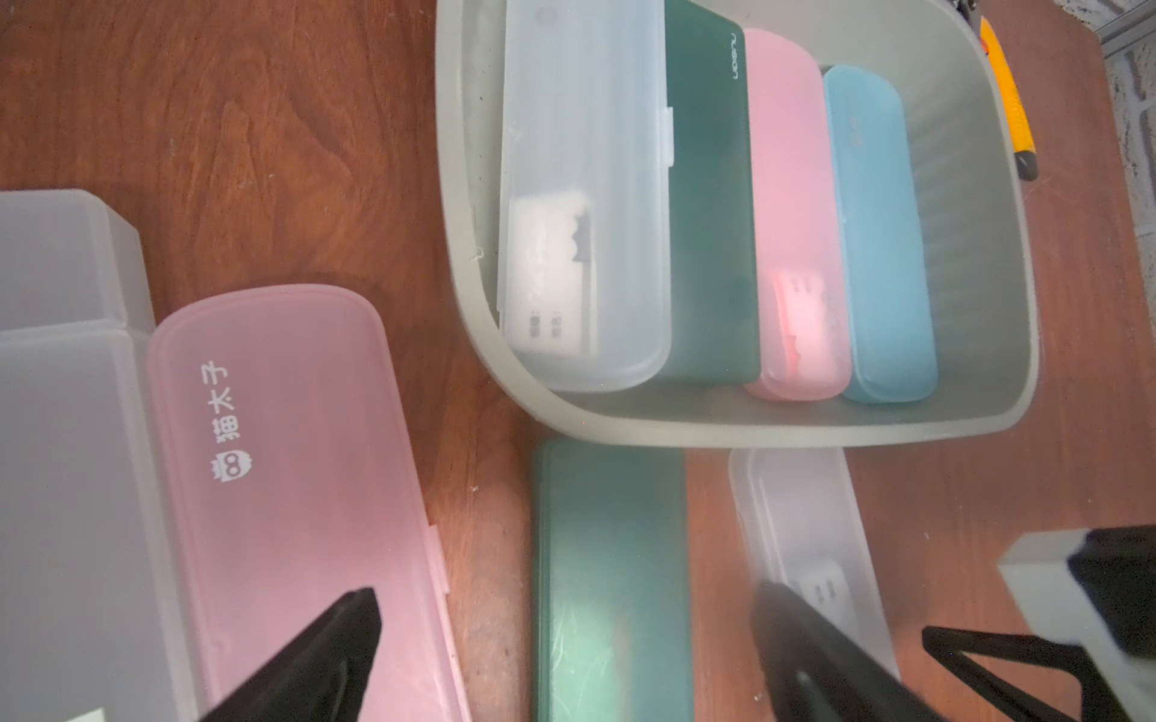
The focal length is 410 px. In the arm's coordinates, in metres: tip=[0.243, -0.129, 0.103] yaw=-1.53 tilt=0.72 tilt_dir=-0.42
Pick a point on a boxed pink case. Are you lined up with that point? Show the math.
Boxed pink case: at (294, 494)
Spot straight below the gripper: (496, 526)
Offset right in the picture: about -0.074 m
Offset up in the picture: about 0.018 m
Picture right, in the arm's axes = (cos(yaw), sin(yaw)) = (cos(-1.53), sin(-1.53)) = (0.041, -0.999)
Picture up, in the arm's axes = (-sin(yaw), cos(yaw)) = (0.999, 0.041)
Move = offset right * picture right + offset up * picture up = -0.074 * (0.041, -0.999) + 0.018 * (0.999, 0.041) = (0.015, 0.075) m
Goal = tip + move = (0.243, -0.129) + (0.015, 0.075) = (0.258, -0.054) m
Distance to move = sqrt(0.015^2 + 0.075^2) = 0.076 m
Lined up (within 0.02 m)? 0.076 >= 0.02, so no
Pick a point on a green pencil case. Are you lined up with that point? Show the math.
Green pencil case: at (612, 573)
Spot straight below the gripper: (496, 526)
Offset right in the picture: about 0.046 m
Offset up in the picture: about -0.018 m
Picture right, in the arm's axes = (cos(yaw), sin(yaw)) = (cos(-1.53), sin(-1.53)) = (0.041, -0.999)
Picture up, in the arm's axes = (-sin(yaw), cos(yaw)) = (0.999, 0.041)
Move = offset right * picture right + offset up * picture up = 0.046 * (0.041, -0.999) + (-0.018) * (0.999, 0.041) = (-0.016, -0.047) m
Goal = tip + move = (0.243, -0.129) + (-0.016, -0.047) = (0.227, -0.176) m
Distance to move = sqrt((-0.016)^2 + (-0.047)^2) = 0.050 m
Lined up (within 0.02 m)? 0.050 >= 0.02, so no
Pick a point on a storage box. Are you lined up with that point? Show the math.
Storage box: at (909, 41)
Spot straight below the gripper: (496, 526)
Offset right in the picture: about 0.262 m
Offset up in the picture: about 0.281 m
Picture right, in the arm's axes = (cos(yaw), sin(yaw)) = (cos(-1.53), sin(-1.53)) = (0.041, -0.999)
Picture up, in the arm's axes = (-sin(yaw), cos(yaw)) = (0.999, 0.041)
Move = offset right * picture right + offset up * picture up = 0.262 * (0.041, -0.999) + 0.281 * (0.999, 0.041) = (0.291, -0.250) m
Goal = tip + move = (0.243, -0.129) + (0.291, -0.250) = (0.534, -0.379) m
Distance to move = sqrt(0.291^2 + (-0.250)^2) = 0.384 m
Lined up (within 0.02 m)? 0.384 >= 0.02, so no
